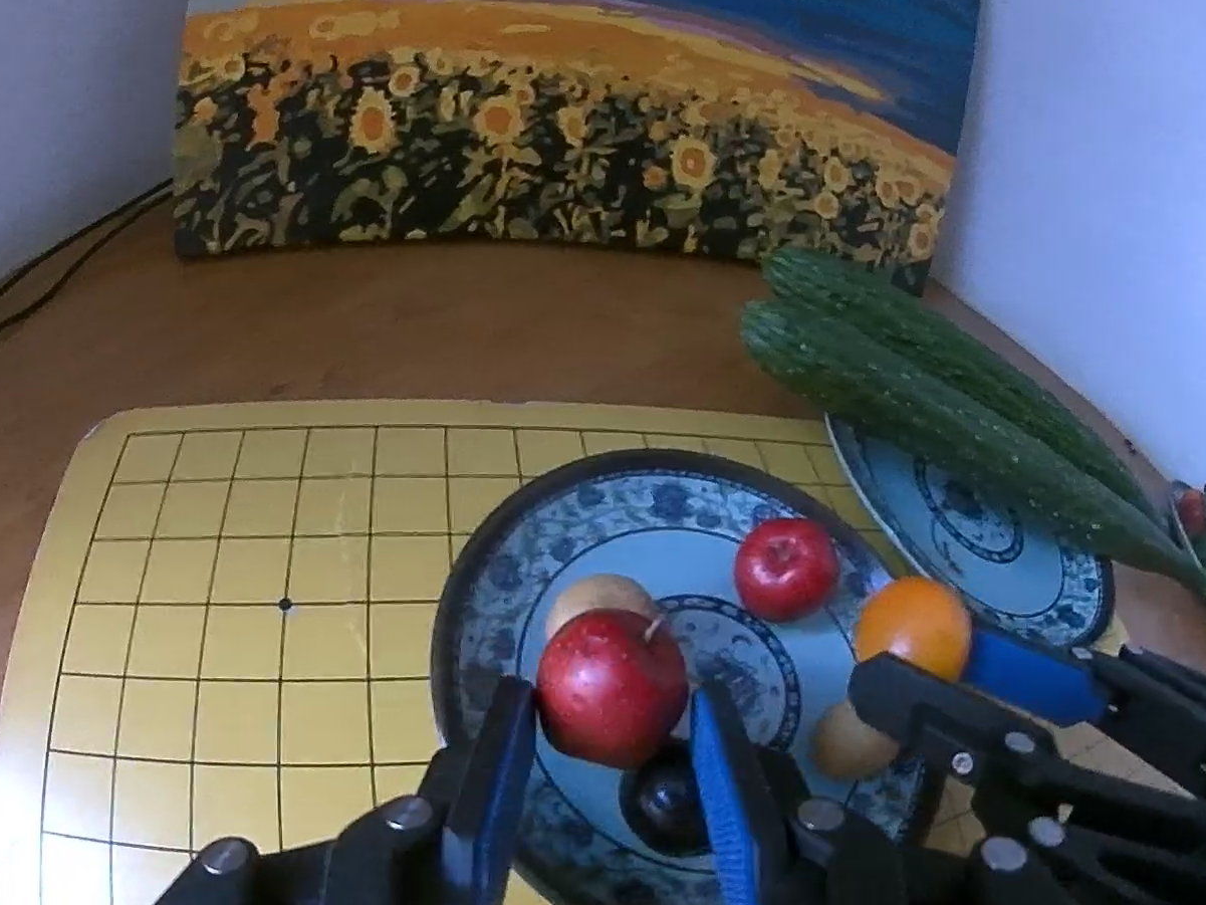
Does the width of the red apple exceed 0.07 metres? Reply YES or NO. NO.
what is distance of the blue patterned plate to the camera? The range from the camera to the blue patterned plate is 0.156 metres.
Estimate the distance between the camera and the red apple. From the look of it, the red apple is 0.107 metres from the camera.
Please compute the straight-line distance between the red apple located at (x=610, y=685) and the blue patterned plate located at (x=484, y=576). The 3D distance between the red apple and the blue patterned plate comes to 0.061 metres.
